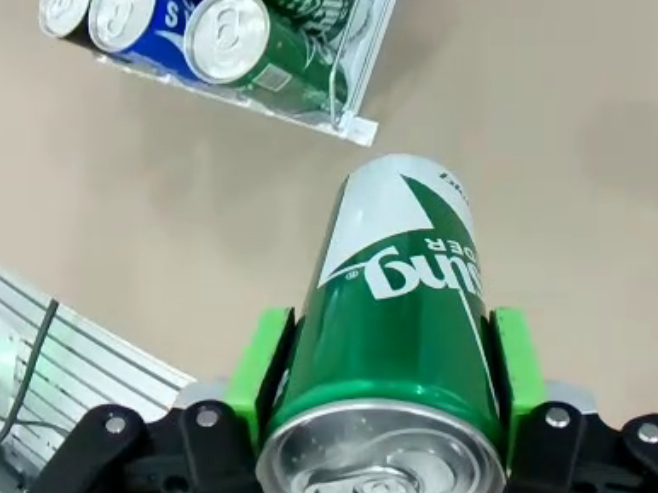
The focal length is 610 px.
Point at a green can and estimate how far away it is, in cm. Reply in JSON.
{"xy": [241, 45], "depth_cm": 30.9}
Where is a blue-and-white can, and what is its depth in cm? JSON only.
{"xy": [138, 14], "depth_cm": 32.7}
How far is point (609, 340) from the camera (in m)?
0.373
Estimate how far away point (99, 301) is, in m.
0.488
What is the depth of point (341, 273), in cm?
14.5
